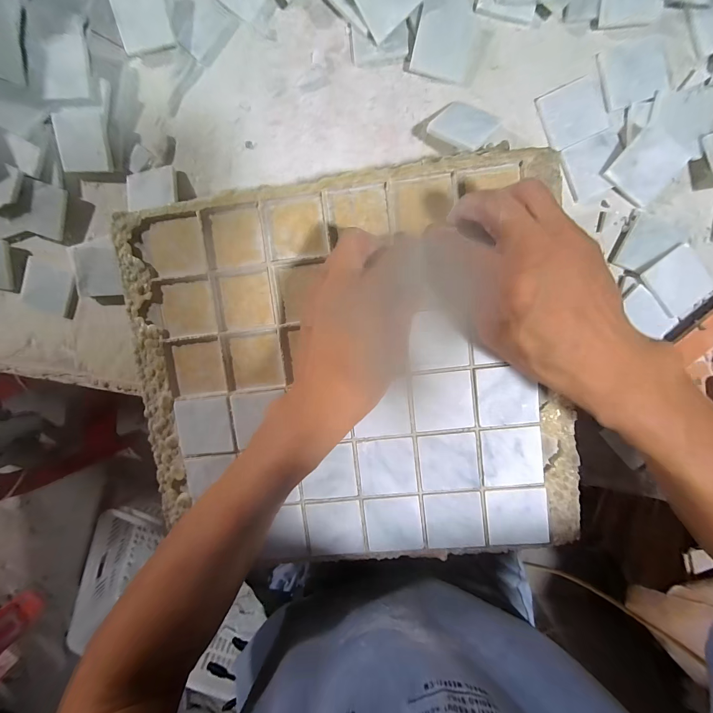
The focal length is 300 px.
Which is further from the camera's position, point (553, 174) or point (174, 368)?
point (174, 368)

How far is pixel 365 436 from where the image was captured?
258 millimetres

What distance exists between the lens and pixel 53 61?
263mm

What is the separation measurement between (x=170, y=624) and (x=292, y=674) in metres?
0.090

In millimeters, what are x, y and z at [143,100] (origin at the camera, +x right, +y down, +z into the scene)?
(-200, -241, 286)

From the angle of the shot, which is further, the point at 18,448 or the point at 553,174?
the point at 18,448

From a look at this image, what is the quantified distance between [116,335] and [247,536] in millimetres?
249

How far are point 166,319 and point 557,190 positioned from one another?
33.0cm

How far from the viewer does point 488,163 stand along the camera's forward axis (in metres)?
0.231

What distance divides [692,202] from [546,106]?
6.20 inches

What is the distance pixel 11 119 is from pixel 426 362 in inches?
16.58

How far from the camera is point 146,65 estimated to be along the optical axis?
0.924ft

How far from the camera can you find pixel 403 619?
0.230m

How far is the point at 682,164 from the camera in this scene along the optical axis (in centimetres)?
25.7

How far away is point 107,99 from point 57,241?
13.8cm

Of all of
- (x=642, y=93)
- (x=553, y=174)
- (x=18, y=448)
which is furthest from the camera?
(x=18, y=448)

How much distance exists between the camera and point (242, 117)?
28.6cm

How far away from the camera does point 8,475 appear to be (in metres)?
0.594

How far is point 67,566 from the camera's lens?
39.25 inches

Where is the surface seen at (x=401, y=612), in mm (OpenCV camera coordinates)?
(35, 199, 237)

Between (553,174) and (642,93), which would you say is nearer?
(553,174)

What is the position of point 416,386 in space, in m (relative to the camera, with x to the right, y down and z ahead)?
(0.049, 0.025, 0.252)

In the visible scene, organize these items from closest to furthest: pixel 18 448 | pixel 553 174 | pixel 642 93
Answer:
pixel 553 174 → pixel 642 93 → pixel 18 448
